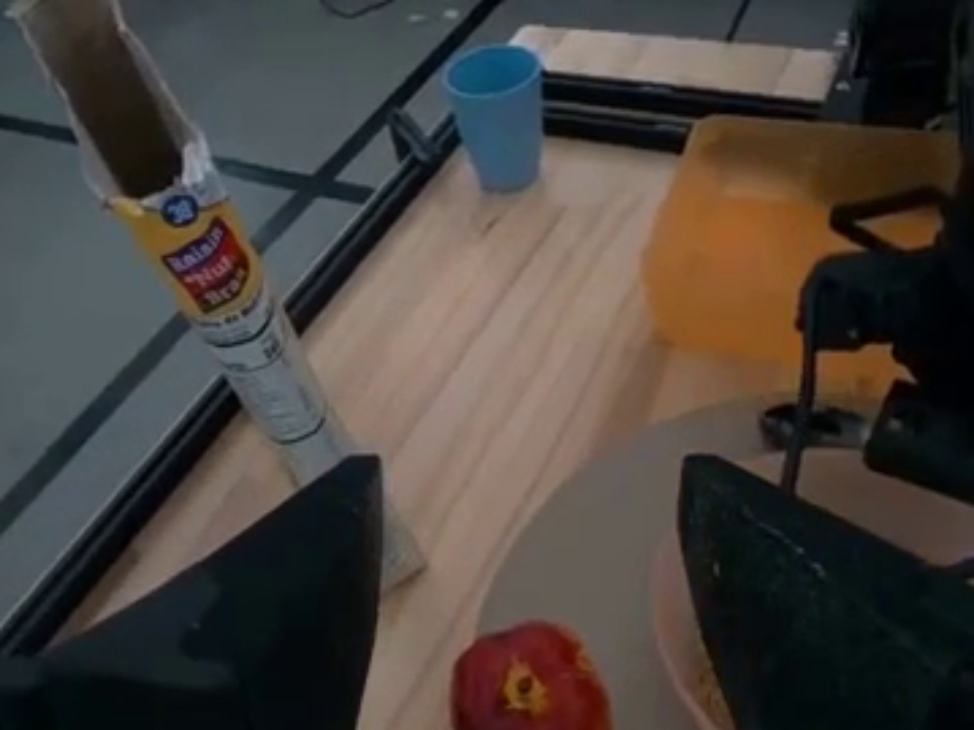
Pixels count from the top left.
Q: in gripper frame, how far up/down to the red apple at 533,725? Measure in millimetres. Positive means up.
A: -221
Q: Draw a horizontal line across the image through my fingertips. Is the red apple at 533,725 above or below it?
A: below
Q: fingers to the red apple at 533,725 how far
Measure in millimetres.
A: 297
